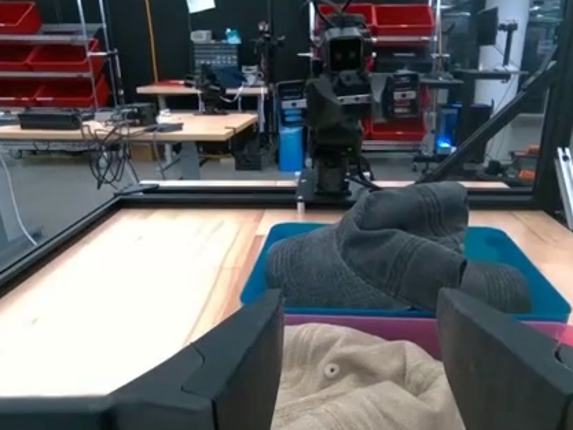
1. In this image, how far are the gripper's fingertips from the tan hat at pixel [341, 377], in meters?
About 0.173 m straight-line.
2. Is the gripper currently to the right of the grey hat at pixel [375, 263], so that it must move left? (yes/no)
no
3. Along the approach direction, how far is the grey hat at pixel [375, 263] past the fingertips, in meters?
Approximately 0.240 m.
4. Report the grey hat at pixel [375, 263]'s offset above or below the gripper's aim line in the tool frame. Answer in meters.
Move 0.091 m down.
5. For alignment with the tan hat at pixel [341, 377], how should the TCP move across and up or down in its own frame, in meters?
It's 0.001 m right and 0.117 m down.
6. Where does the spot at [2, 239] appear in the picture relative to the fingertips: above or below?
In the picture, the spot at [2, 239] is above the fingertips.
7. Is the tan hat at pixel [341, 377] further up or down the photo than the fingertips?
The tan hat at pixel [341, 377] is further down in the photo.
